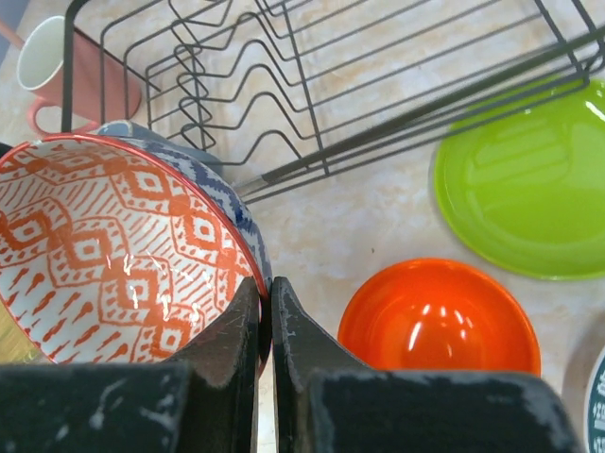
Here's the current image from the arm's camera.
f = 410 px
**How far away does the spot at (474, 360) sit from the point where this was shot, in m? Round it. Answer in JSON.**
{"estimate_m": 0.25}

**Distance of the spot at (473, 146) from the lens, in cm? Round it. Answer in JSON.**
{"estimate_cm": 32}

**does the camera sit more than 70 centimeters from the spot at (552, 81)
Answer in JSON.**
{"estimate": false}

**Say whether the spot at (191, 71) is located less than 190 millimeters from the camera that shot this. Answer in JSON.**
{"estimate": false}

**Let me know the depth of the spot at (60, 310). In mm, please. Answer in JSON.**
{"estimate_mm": 166}

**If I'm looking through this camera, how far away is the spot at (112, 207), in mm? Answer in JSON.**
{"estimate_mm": 164}

